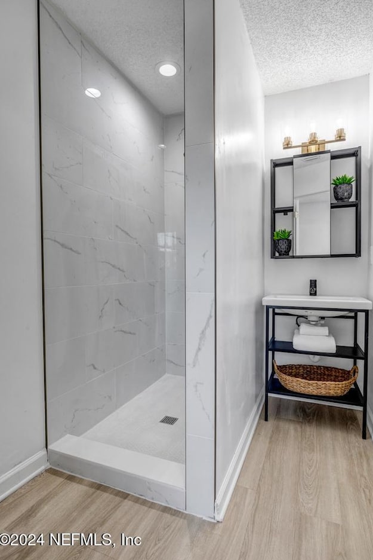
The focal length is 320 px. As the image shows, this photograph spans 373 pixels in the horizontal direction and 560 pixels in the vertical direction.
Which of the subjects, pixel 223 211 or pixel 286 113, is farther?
pixel 286 113

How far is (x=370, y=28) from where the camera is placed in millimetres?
1935

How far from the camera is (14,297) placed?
1.55 metres

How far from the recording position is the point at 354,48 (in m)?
2.11

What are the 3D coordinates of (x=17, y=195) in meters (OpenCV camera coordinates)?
(-0.82, -0.41, 1.56)

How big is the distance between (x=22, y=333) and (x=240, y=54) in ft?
6.18

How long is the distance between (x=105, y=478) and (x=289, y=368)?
5.09 feet

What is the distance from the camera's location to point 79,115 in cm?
202

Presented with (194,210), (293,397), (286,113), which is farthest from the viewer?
(286,113)

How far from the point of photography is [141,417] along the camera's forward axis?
91.8 inches

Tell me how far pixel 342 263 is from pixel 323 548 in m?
1.87

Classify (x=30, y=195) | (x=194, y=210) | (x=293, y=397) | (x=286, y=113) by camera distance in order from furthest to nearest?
(x=286, y=113), (x=293, y=397), (x=30, y=195), (x=194, y=210)

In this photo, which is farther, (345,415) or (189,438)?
(345,415)

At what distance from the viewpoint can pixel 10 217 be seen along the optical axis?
153 centimetres

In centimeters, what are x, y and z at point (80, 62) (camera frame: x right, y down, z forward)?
(-67, -137, 203)

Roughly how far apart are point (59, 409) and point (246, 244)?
146 centimetres

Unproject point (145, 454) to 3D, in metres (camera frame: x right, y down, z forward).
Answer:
(-0.23, 0.97, 1.80)

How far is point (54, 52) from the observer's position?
5.95 ft

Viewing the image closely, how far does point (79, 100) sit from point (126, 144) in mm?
561

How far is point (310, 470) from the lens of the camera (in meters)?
1.72

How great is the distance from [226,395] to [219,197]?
90 cm

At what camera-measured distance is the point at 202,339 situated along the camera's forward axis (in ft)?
4.33

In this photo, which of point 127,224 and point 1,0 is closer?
point 1,0
